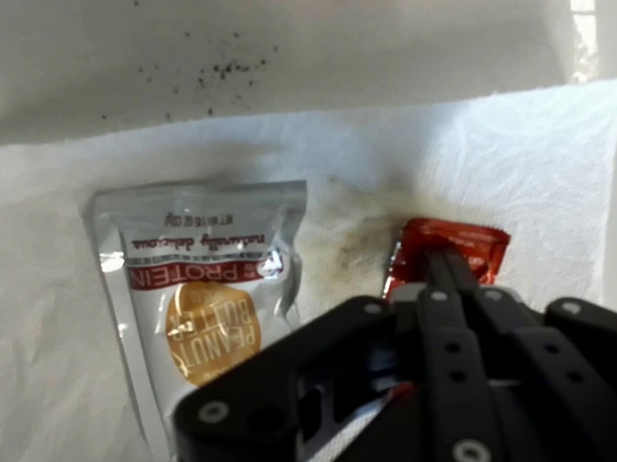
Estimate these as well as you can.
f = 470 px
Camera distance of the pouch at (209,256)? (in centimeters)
15.6 centimeters.

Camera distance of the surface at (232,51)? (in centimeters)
15.2 centimeters.

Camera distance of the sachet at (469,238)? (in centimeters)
16.0 centimeters.

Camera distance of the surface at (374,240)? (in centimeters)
16.4 centimeters.

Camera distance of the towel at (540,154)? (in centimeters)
14.7 centimeters.

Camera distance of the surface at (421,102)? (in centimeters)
15.4 centimeters.

